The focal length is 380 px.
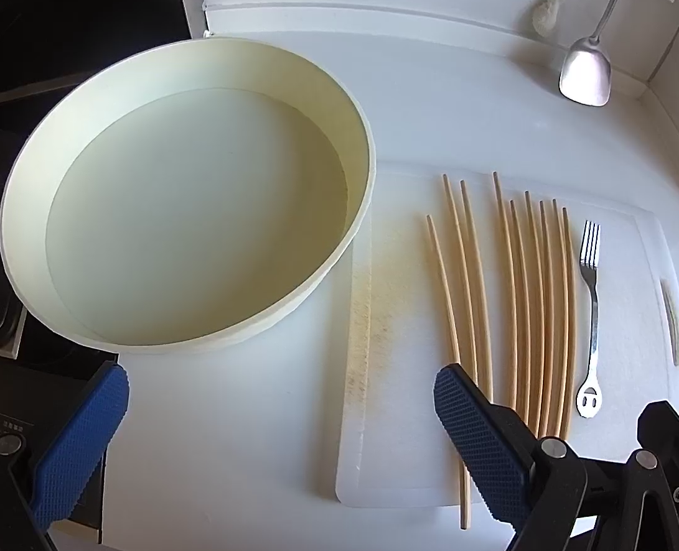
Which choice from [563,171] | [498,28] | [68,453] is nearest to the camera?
[68,453]

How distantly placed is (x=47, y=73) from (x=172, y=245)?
375 millimetres

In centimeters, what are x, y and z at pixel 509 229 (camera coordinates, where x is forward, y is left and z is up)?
(30.6, -14.8, 3.7)

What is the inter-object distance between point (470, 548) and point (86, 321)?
32.4 centimetres

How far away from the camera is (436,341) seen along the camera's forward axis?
0.264m

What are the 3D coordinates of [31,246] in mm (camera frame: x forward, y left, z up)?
(225, 237, 20)

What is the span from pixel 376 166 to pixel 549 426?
257 millimetres

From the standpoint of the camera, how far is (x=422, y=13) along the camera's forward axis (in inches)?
16.08

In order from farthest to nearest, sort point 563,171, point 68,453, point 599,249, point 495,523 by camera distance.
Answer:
point 563,171 → point 599,249 → point 495,523 → point 68,453

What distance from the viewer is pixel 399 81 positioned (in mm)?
392

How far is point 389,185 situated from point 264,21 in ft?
0.979

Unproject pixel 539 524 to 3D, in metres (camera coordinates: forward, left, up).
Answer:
(0.050, -0.037, -0.044)

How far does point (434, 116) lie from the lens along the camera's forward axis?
37.0 cm

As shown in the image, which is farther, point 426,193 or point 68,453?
point 426,193

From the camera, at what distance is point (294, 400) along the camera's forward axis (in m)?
0.247

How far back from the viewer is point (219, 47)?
29.1 centimetres

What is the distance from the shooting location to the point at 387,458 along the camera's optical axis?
231 millimetres

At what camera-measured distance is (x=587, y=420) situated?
24.8 centimetres

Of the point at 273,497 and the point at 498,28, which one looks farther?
the point at 498,28

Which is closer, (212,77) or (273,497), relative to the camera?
(273,497)

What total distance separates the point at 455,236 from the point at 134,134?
11.84 inches

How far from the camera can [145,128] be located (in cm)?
30.4

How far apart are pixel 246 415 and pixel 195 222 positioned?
0.146 meters
